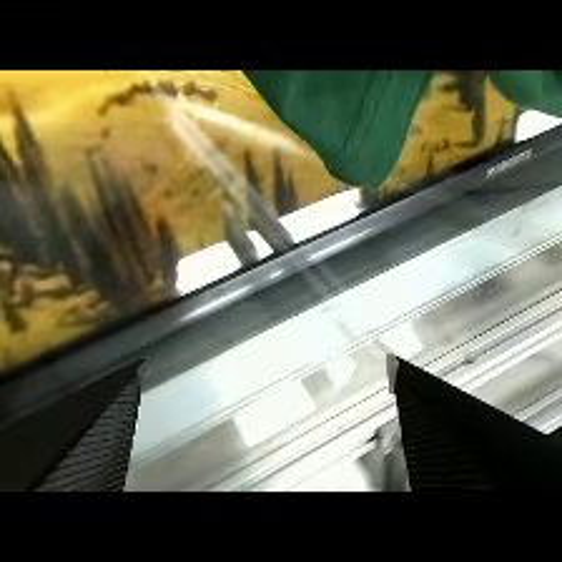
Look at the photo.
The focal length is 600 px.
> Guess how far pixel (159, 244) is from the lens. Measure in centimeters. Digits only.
24.7
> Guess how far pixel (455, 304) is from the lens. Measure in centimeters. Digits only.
34.6
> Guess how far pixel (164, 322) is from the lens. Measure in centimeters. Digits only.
26.9
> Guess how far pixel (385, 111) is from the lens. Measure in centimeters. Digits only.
26.3
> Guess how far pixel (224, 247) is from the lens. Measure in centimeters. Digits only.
26.3
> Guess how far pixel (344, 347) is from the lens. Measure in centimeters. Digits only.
32.0
